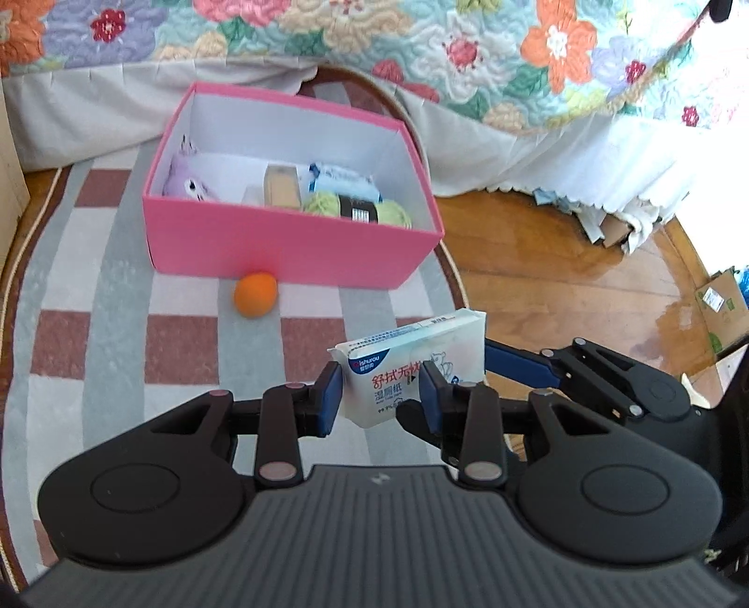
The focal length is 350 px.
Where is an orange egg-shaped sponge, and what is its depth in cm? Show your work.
Position in the image: (255, 293)
Edge pixels: (255, 272), (255, 318)
Span in pixels = 318 − 272 = 46 px
True span ≈ 4.4 cm
Distance = focal length × true span / span in pixels = 350 × 4.4 / 46 = 33.5 cm
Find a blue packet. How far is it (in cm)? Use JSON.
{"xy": [342, 180], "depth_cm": 39.6}
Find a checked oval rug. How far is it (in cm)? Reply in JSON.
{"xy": [94, 290], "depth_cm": 26.8}
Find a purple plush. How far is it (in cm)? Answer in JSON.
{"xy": [187, 185], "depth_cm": 31.7}
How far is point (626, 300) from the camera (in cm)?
76.4
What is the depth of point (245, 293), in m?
0.313
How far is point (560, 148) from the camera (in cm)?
60.8
